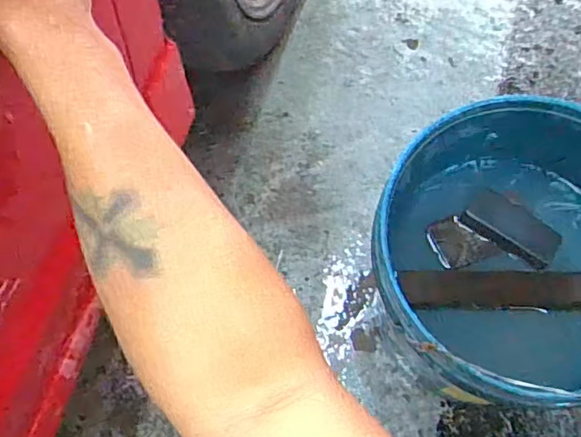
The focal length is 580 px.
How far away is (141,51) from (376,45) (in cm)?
55.2

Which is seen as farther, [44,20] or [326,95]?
[326,95]

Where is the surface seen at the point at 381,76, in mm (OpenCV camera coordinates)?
(157, -244, 1002)

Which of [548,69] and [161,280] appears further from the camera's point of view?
[548,69]

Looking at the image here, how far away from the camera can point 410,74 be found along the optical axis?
100.6 cm

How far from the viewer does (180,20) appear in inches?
27.03

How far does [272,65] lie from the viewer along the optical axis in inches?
39.86

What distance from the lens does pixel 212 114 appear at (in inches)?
36.09

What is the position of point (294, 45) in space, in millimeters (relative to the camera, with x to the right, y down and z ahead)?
(9, -301, 1039)

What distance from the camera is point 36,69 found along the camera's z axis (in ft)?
1.087

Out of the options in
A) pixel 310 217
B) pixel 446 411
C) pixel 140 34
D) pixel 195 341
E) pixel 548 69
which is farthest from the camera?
pixel 548 69

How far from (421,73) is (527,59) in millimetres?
199

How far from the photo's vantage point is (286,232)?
891 millimetres

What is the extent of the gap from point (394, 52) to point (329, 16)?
134 mm

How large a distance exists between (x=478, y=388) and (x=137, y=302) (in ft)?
1.094

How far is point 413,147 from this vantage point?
1.958ft

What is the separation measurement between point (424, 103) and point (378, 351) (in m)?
0.428

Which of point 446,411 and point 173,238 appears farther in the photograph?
point 446,411

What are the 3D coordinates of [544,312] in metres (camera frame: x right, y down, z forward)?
(0.318, 0.117, 0.694)

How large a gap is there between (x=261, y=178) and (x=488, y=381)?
0.536 metres

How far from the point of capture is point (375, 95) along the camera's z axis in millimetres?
991

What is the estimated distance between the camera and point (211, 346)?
12.57 inches

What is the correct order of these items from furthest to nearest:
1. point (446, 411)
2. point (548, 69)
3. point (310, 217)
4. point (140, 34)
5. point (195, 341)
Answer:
point (548, 69) > point (310, 217) > point (446, 411) > point (140, 34) > point (195, 341)
